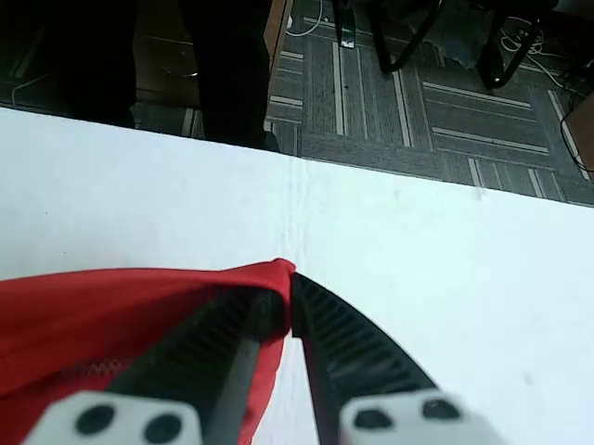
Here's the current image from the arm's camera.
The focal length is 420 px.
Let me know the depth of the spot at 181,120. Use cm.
116.4 cm

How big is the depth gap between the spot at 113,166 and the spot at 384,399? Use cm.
21.6 cm

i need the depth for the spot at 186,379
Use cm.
8.7 cm

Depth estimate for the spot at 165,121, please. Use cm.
115.1 cm

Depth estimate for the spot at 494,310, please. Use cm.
30.6 cm

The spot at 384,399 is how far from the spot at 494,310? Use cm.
26.0 cm

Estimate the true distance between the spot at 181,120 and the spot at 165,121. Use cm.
4.2 cm

